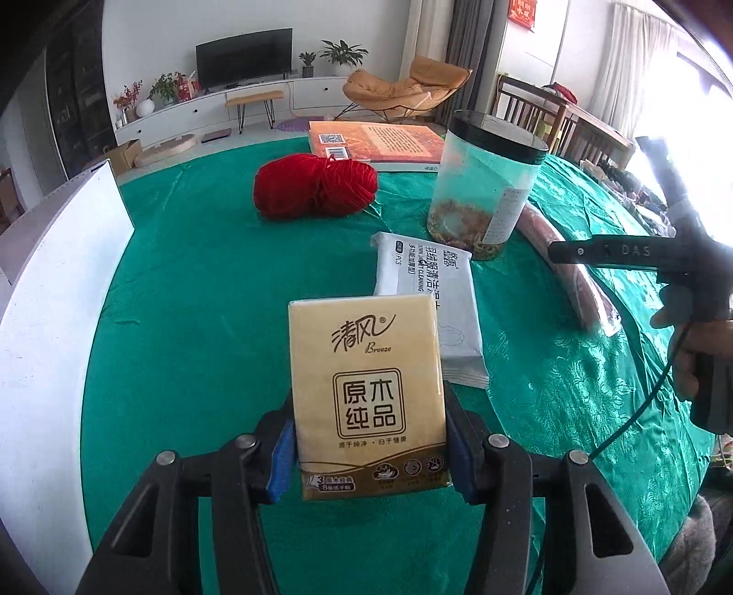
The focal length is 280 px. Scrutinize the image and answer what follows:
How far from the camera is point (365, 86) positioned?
148.7cm

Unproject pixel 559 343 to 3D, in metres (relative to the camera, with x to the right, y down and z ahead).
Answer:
(0.152, 0.023, 0.190)

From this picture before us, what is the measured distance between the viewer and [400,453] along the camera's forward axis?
0.09 metres

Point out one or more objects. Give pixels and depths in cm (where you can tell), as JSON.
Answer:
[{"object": "white board", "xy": [51, 293]}, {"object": "tissue pack", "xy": [369, 394], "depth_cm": 9.1}, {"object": "desk", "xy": [193, 293], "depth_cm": 18.9}]

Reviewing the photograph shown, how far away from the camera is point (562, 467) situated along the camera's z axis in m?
0.06

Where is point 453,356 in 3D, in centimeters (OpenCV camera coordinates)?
(4.8, 2.4, 15.8)

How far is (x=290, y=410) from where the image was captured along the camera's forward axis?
92 millimetres

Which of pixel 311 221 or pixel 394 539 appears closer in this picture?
pixel 394 539

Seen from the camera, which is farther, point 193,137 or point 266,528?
point 193,137

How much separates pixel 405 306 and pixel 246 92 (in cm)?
267.3

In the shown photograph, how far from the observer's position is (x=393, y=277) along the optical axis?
18.8cm

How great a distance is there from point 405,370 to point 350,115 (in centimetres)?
238.2

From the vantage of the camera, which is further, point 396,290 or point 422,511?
point 396,290

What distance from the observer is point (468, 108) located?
1876 mm

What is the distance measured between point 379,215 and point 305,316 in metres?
0.20

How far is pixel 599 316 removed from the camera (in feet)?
0.57

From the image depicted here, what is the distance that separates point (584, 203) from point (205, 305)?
58.8 cm

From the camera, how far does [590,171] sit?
0.65 m
